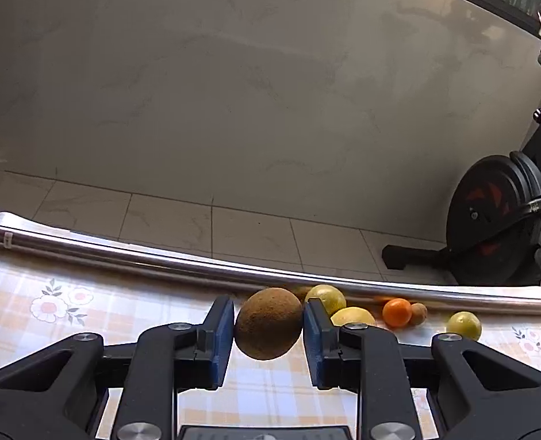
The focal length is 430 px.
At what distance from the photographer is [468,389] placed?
71 millimetres

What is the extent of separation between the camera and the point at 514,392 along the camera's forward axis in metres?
0.066

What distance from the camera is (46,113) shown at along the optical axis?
1.315 m

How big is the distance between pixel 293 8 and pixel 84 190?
3.141 feet

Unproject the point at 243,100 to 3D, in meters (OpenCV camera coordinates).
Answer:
(-0.089, -0.395, 1.387)

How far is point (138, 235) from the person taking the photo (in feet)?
4.387

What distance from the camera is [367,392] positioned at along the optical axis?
0.248 ft

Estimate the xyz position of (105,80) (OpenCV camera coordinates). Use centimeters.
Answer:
(-54.3, -45.5, 129.2)

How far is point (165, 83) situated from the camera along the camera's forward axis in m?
1.325

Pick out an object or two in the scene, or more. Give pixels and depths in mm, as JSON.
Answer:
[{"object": "exercise bike", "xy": [503, 219], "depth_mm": 1253}, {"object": "small brown fruit", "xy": [416, 312], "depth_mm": 523}, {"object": "brown kiwi-like fruit", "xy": [268, 322], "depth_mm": 143}, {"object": "metal pole", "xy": [217, 265], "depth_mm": 494}, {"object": "checked tablecloth", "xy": [3, 322], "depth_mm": 357}]

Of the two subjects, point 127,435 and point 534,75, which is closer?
point 127,435

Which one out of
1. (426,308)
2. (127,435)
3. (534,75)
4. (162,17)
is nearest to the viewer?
(127,435)

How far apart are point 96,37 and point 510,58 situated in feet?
4.896

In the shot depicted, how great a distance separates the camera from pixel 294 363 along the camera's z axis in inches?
16.97

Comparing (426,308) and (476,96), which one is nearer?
(426,308)

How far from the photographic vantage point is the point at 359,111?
1.450 m

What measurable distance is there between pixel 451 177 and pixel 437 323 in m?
1.240

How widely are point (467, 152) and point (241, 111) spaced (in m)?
0.908
